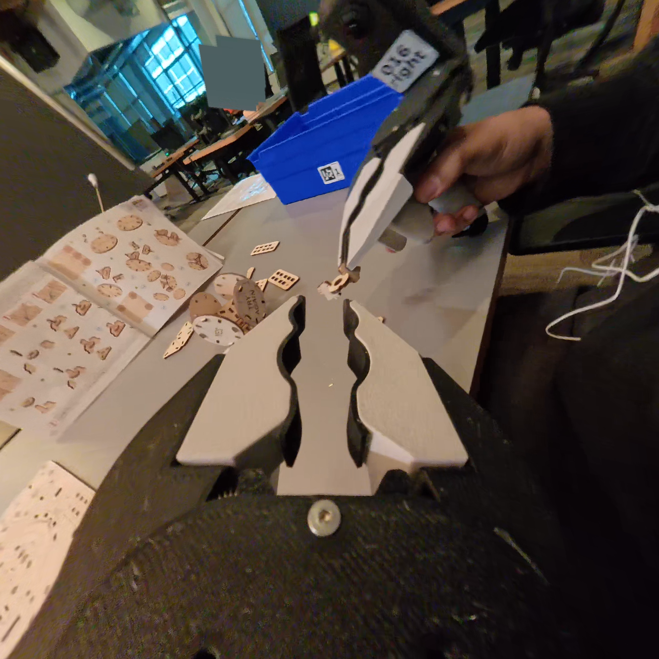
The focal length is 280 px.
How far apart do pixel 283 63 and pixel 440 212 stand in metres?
2.171

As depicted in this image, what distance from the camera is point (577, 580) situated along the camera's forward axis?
46 mm

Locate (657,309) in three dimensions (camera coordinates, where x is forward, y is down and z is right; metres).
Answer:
(0.166, -0.012, 0.197)

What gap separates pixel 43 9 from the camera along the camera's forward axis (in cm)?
428.2

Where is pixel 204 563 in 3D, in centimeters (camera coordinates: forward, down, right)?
(4.4, 3.8, -2.0)

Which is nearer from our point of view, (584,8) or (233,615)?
(233,615)

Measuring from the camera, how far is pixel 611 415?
5.83 inches

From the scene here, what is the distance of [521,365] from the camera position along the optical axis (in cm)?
22.8

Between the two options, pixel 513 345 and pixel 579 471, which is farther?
pixel 513 345

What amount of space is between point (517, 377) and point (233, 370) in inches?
8.85

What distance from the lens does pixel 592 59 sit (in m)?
1.827

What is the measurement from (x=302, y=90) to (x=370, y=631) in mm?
2536

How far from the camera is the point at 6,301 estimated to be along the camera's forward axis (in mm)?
347

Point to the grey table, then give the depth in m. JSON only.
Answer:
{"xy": [410, 285], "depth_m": 0.268}

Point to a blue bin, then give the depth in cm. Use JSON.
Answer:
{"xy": [321, 142], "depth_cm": 42.8}

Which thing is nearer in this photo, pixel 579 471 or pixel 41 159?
pixel 579 471

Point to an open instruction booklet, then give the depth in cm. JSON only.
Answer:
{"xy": [89, 303], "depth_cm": 39.1}

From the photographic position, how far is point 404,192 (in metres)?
0.175

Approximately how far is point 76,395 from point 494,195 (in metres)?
0.545

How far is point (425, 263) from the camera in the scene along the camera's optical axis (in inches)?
10.98
